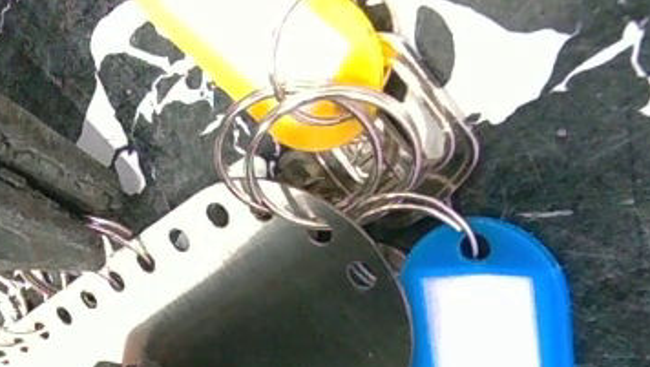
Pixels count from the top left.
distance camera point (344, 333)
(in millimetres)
122 millimetres.
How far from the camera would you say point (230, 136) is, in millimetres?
127 millimetres.
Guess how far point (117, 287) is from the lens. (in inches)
6 inches.
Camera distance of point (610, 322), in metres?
0.11 metres.
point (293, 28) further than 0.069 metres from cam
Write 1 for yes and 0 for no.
1
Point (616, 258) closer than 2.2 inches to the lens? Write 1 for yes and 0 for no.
0
